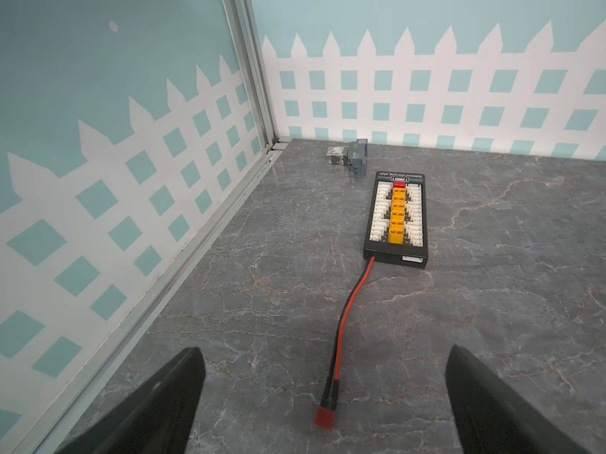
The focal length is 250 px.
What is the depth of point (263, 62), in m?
0.47
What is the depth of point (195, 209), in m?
0.40
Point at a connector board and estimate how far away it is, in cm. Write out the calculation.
Position in the image: (395, 240)
Endpoints: (370, 214), (426, 221)
Size in the image = √((426 − 370)² + (221 − 214)²) = 56 px
Physical size ≈ 6.5 cm
Depth = focal length × physical size ÷ size in the image = 250 × 6.5 ÷ 56 = 29.0 cm
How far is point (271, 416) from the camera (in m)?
0.20
